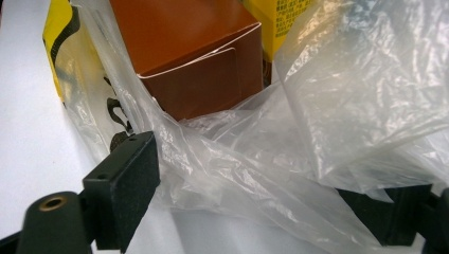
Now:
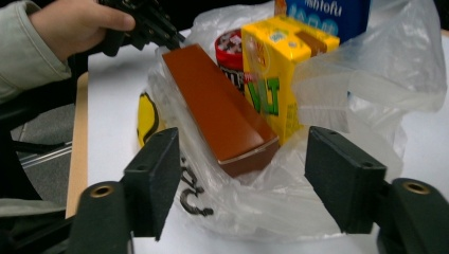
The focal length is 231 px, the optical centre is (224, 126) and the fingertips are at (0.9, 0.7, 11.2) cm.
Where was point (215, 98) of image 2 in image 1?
out of view
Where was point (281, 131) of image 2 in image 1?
[268, 22]
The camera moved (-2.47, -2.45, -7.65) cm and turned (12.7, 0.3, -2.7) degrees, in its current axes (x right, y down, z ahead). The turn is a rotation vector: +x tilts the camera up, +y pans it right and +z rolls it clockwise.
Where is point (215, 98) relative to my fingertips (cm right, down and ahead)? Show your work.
Same point in image 1: out of view, so can't triangulate
Depth by eye ≈ 20.7 cm
Right of the camera = (x - centre x) * depth / focal length = (215 - 224) * 20.7 / 231 = -0.8 cm
Down from the camera = (y - centre y) * depth / focal length = (98 - 126) * 20.7 / 231 = -2.5 cm
From the fingertips = (right, down, depth) - fingertips = (-0.8, -2.5, 20.7) - (0.9, 0.7, 11.2) = (-1.7, -3.2, 9.5) cm
Between the fingers? no
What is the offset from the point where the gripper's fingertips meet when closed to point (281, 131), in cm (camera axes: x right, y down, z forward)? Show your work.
Same point in image 1: (268, 22)
Lens distortion: small
Without the rotation = (268, 22) rotated by (-12.7, -0.3, 2.7) degrees = (267, 81)
Shift in y = 81 - 131 = -50 px
Pixels from centre = 81 - 126 = -45 px
Depth = (focal length * move down - pixels from centre * move ahead) / shift = (231 * (-2.45) - (-45) * (-7.65)) / (-50) = (-565.95 - 344.25) / (-50) = -910.2 / (-50) = 18.2 cm
Right of the camera = (x - centre x) * depth / focal length = (281 - 224) * 18.2 / 231 = 4.5 cm
Down from the camera = (y - centre y) * depth / focal length = (131 - 126) * 18.2 / 231 = 0.4 cm
From the fingertips = (right, down, depth) - fingertips = (4.5, 0.4, 18.2) - (0.9, 0.7, 11.2) = (3.6, -0.3, 7.0) cm
Between the fingers? no
